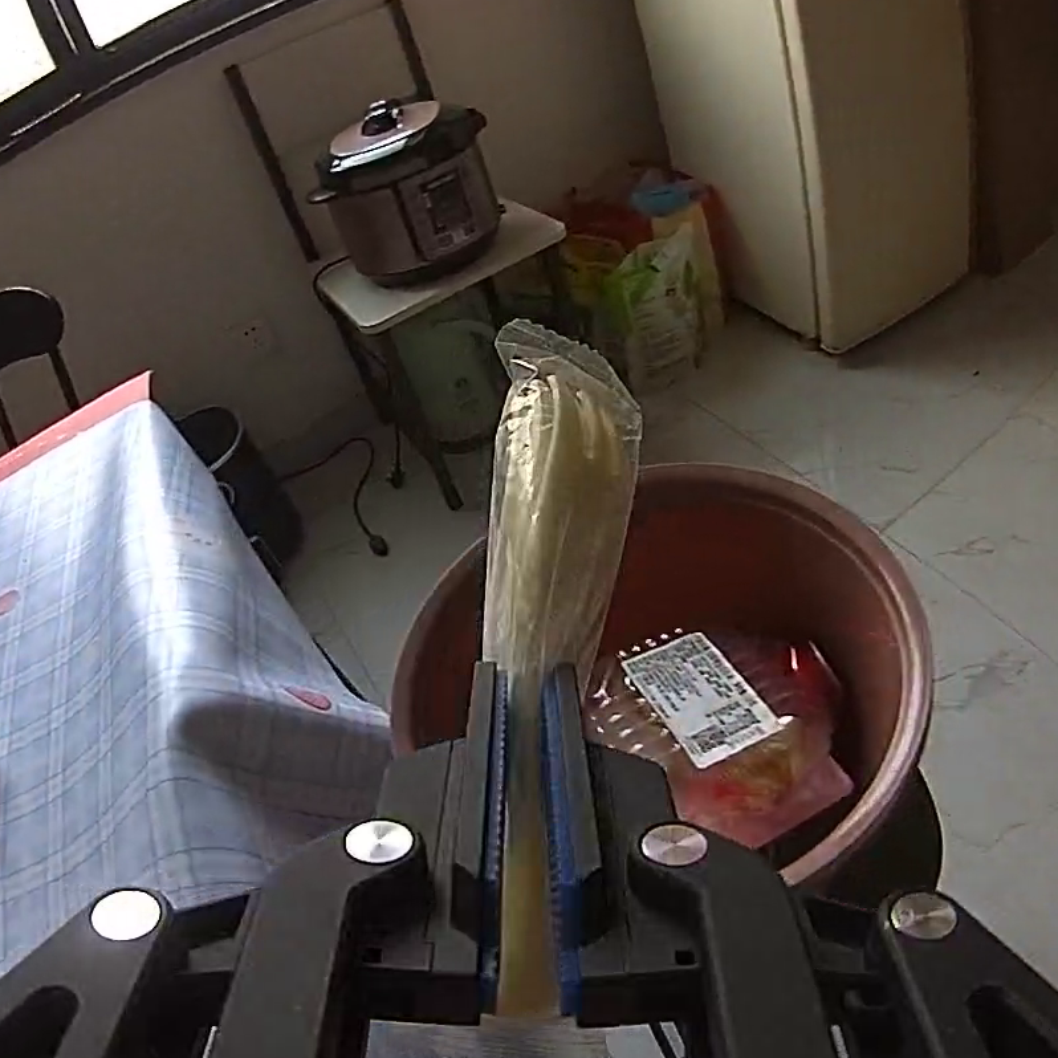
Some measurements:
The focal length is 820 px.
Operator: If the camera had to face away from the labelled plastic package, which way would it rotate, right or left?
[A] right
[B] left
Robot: B
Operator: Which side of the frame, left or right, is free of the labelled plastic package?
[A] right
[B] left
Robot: B
